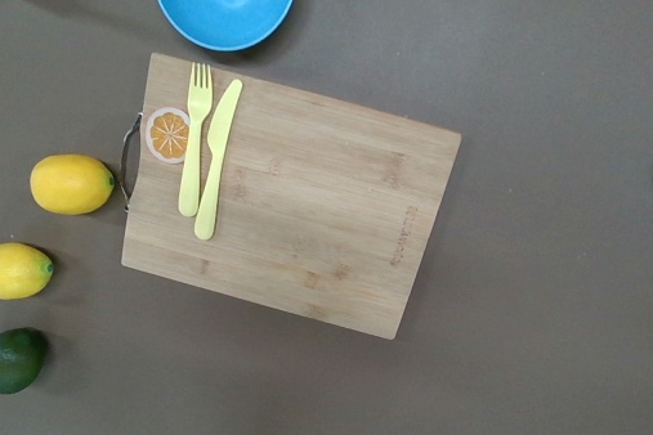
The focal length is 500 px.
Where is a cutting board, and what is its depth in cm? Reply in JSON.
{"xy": [303, 198], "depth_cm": 53.8}
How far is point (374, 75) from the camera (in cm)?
50.8
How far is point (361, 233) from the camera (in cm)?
54.2
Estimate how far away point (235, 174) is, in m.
0.537
